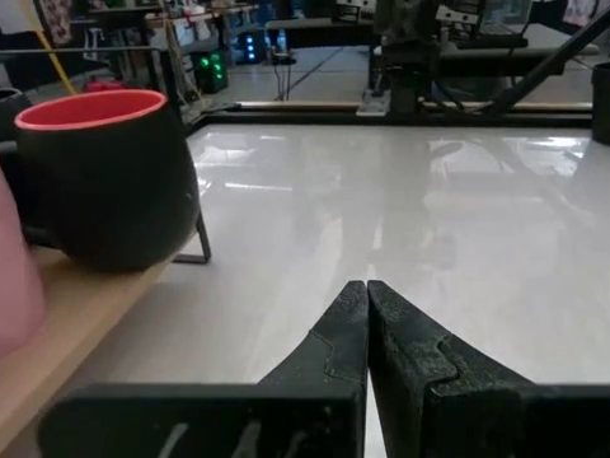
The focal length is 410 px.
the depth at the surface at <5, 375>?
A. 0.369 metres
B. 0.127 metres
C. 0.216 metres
C
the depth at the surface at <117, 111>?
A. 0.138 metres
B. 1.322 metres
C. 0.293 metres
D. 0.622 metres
C
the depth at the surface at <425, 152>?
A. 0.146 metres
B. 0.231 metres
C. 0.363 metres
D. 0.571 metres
D
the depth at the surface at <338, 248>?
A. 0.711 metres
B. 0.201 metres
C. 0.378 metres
C
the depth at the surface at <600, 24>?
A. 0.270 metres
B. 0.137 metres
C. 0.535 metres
C
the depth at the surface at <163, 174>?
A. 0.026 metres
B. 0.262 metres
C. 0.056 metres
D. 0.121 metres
B
